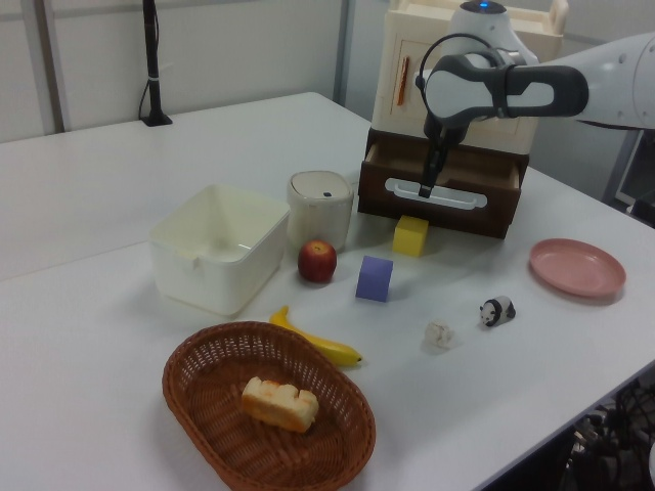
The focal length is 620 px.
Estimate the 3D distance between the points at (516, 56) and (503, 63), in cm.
3.1
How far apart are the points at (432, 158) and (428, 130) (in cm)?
4.9
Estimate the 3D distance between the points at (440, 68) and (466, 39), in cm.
9.6
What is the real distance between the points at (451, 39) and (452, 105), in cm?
14.7
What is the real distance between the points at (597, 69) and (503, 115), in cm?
13.0
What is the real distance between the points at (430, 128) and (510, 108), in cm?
27.4
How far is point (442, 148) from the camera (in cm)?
107.0
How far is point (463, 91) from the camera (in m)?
0.844
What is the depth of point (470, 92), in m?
0.836
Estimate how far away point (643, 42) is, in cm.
69.2
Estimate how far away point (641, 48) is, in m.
0.688
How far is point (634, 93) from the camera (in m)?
0.692
